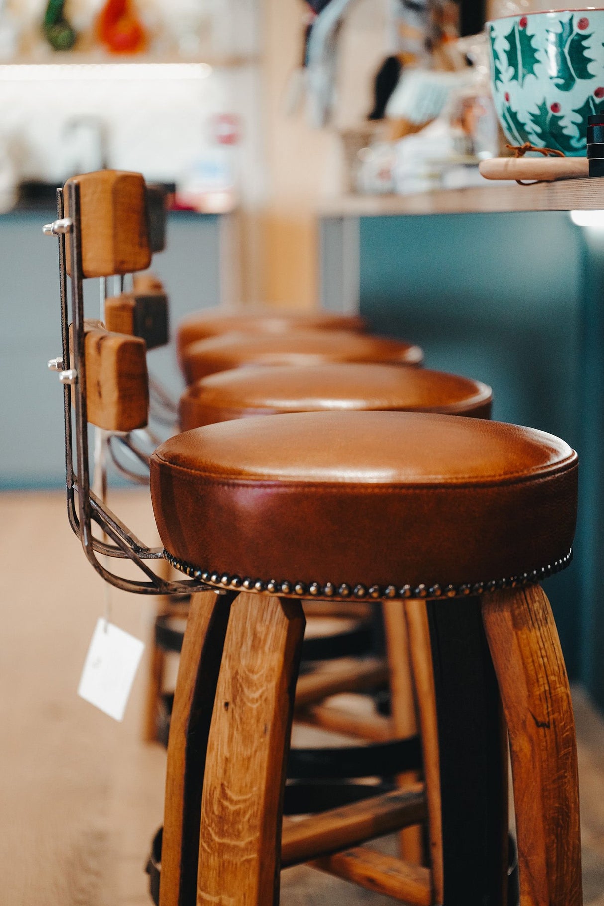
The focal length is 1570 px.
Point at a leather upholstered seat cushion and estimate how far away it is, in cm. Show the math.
Location: (365, 502)
Opposite edges: (155, 498), (575, 502)
Size in pixels = sqrt((575 - 155)**2 + (502 - 498)**2) = 420 px
Actual size ~ 37.9 cm
Depth = focal length * actual size / size in pixels = 1570 * 37.9 / 420 = 141.7 cm
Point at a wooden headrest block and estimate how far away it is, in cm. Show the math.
Location: (115, 379)
Opposite edges: (99, 321), (125, 430)
Size in pixels = sqrt((125 - 99)**2 + (430 - 321)**2) = 112 px
Actual size ~ 10.6 cm
Depth = focal length * actual size / size in pixels = 1570 * 10.6 / 112 = 148.6 cm
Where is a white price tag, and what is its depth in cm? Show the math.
Location: (110, 669)
Opposite edges: (105, 713), (115, 626)
Size in pixels = sqrt((115 - 105)**2 + (713 - 626)**2) = 88 px
Actual size ~ 9.1 cm
Depth = focal length * actual size / size in pixels = 1570 * 9.1 / 88 = 162.4 cm
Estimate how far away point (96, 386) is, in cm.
149.8
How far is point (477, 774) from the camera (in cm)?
166.1
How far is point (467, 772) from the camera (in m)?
1.664
